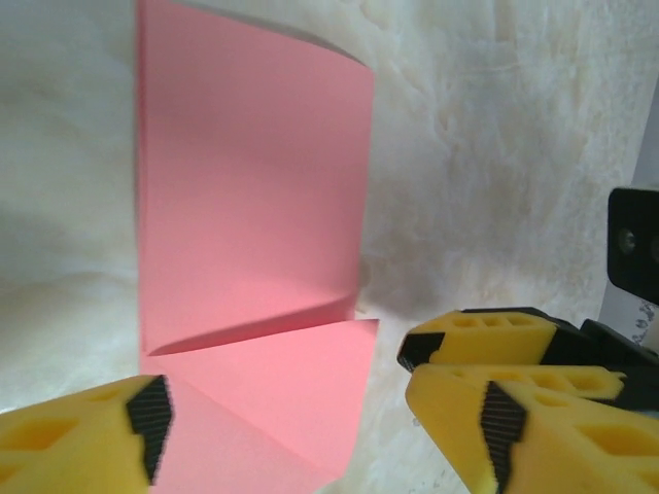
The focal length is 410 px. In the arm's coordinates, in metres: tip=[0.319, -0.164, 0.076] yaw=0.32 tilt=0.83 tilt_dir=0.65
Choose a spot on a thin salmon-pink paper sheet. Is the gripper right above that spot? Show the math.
Thin salmon-pink paper sheet: at (254, 115)
Where the gripper would land: (192, 323)
Offset right in the picture ≈ 0.027 m
Offset up in the picture ≈ 0.069 m
Picture right, in the arm's axes = (cos(yaw), sin(yaw)) = (cos(0.32), sin(0.32)) = (0.949, 0.315)
Picture up, in the arm's axes = (-sin(yaw), cos(yaw)) = (-0.315, 0.949)
Move = offset right × picture right + offset up × picture up = 0.027 × (0.949, 0.315) + 0.069 × (-0.315, 0.949) = (0.004, 0.074) m
Goal = tip + move = (0.319, -0.164) + (0.004, 0.074) = (0.323, -0.090) m
Length of the move = √(0.004² + 0.074²) = 0.074 m
Lined up (within 0.02 m)? 0.074 ≥ 0.02, so no
